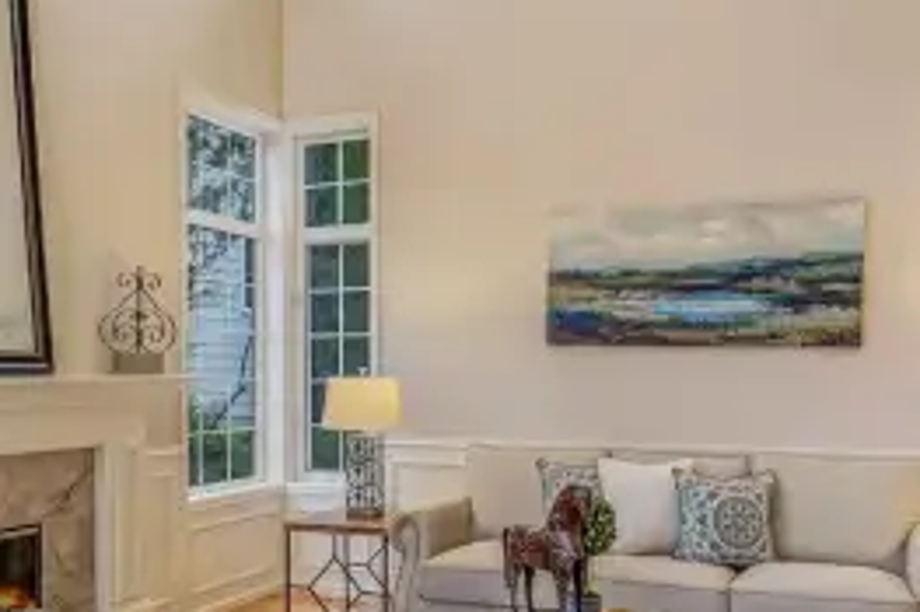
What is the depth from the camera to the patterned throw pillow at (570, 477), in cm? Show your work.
Edges: (539, 483), (600, 483)
Actual span across the line of sight ≈ 27.1 cm
Span in pixels = 600 - 539 = 61 px
Focal length ≈ 1030 px
Distance = focal length × actual span / span in pixels = 1030 × 27.1 / 61 = 457.6 cm
